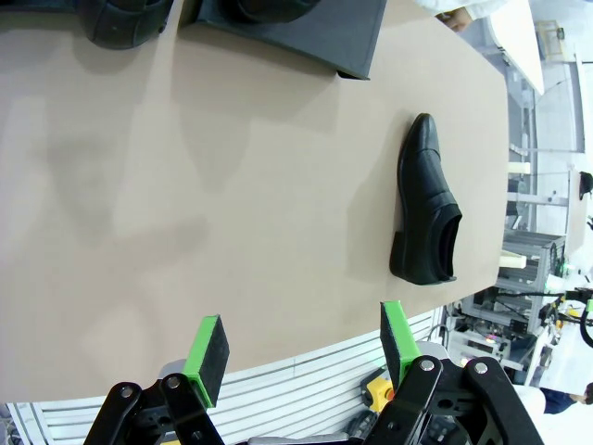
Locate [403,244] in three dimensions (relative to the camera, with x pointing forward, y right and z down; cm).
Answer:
(50.0, 16.5, 2.5)

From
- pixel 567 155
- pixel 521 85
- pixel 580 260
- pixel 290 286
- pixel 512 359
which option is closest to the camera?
pixel 290 286

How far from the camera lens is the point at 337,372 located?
2.267 feet

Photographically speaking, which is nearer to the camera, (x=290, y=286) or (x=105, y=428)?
(x=105, y=428)

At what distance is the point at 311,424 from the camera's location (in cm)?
67.0

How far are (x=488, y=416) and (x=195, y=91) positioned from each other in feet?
1.143

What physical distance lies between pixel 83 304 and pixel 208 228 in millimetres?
152

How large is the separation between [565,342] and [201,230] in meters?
3.038

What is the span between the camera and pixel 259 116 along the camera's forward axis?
36.3cm

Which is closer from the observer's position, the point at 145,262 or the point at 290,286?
the point at 145,262

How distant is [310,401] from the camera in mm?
658

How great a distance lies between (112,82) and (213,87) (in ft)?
0.350

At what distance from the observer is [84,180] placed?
267 mm

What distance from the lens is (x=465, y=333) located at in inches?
98.04

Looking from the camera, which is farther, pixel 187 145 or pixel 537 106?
pixel 537 106

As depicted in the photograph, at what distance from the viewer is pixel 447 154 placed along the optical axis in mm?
594

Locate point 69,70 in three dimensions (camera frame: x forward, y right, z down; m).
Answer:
(0.239, -0.211, -0.146)

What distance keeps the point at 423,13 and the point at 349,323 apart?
575 mm

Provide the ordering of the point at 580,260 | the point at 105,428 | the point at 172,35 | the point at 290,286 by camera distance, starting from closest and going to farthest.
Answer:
the point at 105,428 < the point at 172,35 < the point at 290,286 < the point at 580,260

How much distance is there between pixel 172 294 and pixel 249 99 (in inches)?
8.89

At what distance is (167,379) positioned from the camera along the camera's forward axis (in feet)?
0.322

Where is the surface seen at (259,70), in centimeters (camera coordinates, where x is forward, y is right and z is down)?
(35.4, -4.1, -17.8)

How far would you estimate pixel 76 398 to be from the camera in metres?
0.272
